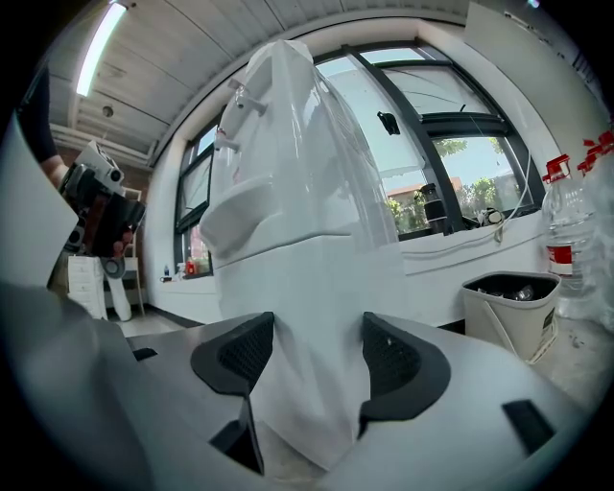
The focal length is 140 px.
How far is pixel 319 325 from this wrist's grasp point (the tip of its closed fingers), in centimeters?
2.0

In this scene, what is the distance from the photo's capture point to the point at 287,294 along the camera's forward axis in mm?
98

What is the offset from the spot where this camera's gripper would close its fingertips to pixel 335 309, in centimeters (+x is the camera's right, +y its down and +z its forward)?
(2.2, -1.1, -1.6)

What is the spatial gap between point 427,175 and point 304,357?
95.3 cm

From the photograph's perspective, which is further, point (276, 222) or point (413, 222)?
point (413, 222)

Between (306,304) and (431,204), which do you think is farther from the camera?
(431,204)

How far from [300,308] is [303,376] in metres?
0.065

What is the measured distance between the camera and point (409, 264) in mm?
392

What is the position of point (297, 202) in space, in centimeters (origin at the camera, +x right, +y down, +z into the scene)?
(-1.0, -2.9, 9.7)

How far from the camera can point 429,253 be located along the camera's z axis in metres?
0.370

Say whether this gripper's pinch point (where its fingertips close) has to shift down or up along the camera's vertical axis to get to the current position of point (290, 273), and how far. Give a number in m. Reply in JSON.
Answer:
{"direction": "up", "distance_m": 0.034}

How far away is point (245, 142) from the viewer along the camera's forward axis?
18.0cm

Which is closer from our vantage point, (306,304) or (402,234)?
(306,304)

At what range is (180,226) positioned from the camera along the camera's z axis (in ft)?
4.785

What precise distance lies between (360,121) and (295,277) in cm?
115.8

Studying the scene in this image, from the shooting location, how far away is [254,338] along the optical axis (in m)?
0.071

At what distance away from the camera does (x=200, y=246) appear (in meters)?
1.330

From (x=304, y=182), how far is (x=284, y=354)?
13.4cm

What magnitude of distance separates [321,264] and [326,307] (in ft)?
0.094

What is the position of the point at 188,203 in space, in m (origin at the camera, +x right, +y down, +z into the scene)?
(-1.524, -0.512, 1.418)

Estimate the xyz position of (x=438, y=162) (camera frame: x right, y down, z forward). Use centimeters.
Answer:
(66.9, -44.2, 56.2)

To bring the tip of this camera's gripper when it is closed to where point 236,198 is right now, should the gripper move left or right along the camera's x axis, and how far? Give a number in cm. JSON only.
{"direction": "left", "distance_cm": 6.0}

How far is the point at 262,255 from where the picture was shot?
0.107 m

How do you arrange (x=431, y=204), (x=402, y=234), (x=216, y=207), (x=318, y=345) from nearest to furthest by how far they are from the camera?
1. (x=318, y=345)
2. (x=216, y=207)
3. (x=431, y=204)
4. (x=402, y=234)

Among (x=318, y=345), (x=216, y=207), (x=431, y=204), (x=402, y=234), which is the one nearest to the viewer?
(x=318, y=345)

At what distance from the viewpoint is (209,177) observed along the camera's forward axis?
1226 millimetres

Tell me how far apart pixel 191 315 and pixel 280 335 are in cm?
116.5
